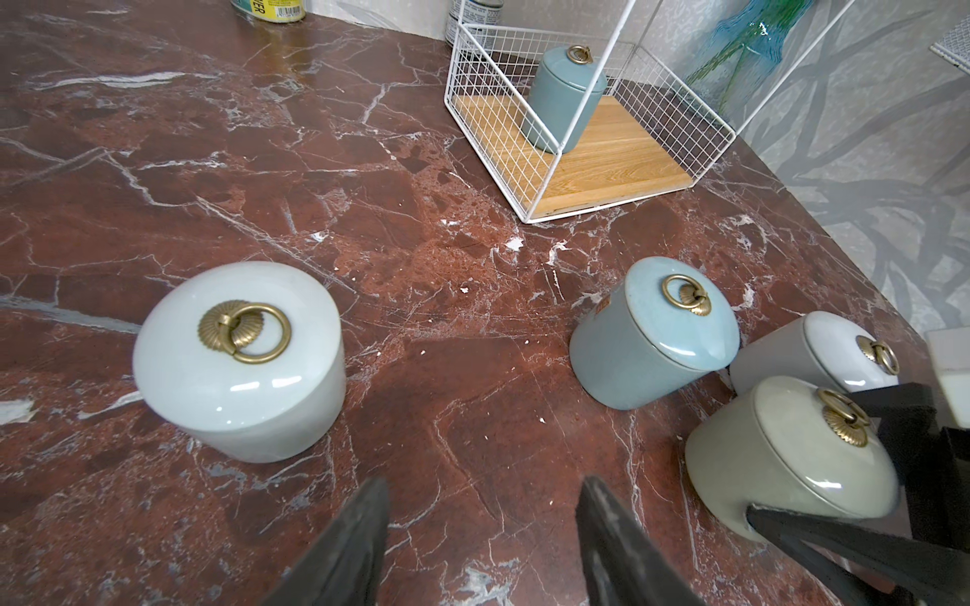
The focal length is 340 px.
- If the gripper moves 0.1 metres in the direction it points, is it still short of the off-white canister seen at (783,451), or not? (Y/N)
- N
- Fingertips: closer than 0.27 metres to the blue-grey canister seen at (658,333)? (Y/N)
- Y
- Is the off-white canister seen at (783,451) right of the gripper or left of it?
- Right
